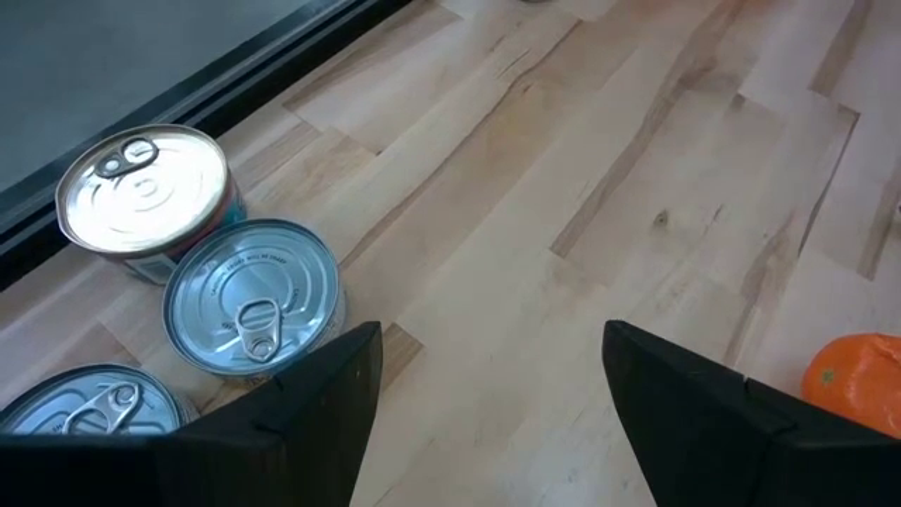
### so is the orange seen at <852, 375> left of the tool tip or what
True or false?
false

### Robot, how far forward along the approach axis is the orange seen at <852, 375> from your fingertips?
8.4 cm

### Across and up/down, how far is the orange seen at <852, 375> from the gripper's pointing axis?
17.6 cm to the right, then 6.8 cm down

